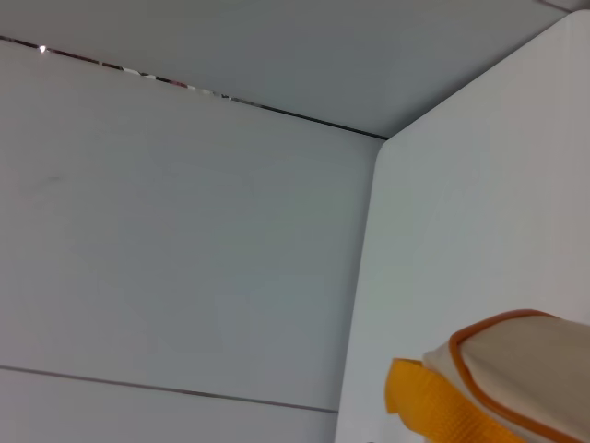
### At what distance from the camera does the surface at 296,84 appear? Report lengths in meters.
0.705

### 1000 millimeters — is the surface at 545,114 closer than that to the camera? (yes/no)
yes

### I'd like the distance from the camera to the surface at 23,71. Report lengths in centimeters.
73.6

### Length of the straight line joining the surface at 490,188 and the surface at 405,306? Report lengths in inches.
7.4

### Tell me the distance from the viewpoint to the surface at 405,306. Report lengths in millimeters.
641

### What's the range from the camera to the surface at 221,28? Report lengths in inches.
23.6

